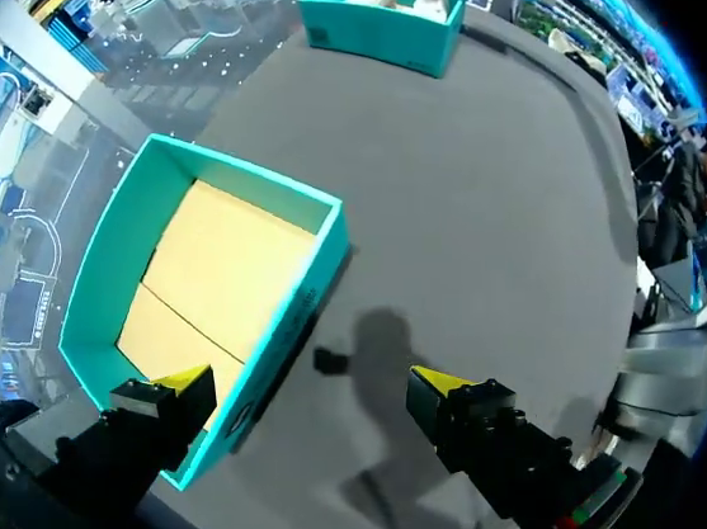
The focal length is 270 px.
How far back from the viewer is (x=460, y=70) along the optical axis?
44.5cm

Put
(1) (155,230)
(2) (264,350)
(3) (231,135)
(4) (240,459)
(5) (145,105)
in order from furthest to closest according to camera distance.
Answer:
(5) (145,105), (3) (231,135), (1) (155,230), (4) (240,459), (2) (264,350)

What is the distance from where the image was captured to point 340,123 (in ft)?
1.354

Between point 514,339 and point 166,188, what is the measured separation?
1.901 ft

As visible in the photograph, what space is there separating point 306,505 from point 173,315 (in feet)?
1.231

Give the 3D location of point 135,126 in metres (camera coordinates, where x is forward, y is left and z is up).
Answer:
(0.441, 0.535, 0.364)

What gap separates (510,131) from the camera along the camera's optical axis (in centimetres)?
41.0

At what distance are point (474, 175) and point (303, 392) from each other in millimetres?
416

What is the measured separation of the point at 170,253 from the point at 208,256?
79mm

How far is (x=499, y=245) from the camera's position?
1.199ft

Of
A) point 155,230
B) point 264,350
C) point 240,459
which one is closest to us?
point 264,350

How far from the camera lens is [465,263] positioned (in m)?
0.361

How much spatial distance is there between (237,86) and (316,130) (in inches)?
9.43

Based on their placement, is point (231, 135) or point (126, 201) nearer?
point (126, 201)

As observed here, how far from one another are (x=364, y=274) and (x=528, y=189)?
0.328 m

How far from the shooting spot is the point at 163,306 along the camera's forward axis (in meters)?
0.348

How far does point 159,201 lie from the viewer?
0.330 m

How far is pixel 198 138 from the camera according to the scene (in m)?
0.418

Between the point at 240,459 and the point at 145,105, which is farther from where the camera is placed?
the point at 145,105

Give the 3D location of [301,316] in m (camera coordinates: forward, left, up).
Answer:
(0.289, 0.057, -0.057)

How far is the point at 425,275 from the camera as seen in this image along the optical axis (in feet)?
1.178

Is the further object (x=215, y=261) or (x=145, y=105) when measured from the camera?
(x=145, y=105)

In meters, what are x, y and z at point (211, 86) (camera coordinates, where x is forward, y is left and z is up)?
(0.450, 0.308, 0.413)
